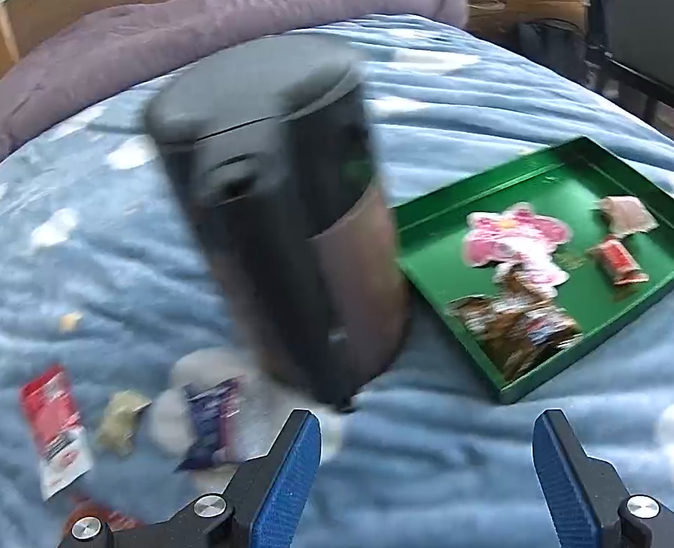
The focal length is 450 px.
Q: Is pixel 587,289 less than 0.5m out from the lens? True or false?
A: True.
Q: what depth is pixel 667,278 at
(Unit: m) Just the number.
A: 0.309
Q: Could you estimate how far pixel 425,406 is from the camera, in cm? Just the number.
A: 30.7
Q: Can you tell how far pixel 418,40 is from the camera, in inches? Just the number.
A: 35.3
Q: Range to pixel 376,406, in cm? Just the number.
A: 31.5
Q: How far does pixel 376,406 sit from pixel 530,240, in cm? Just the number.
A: 22.0
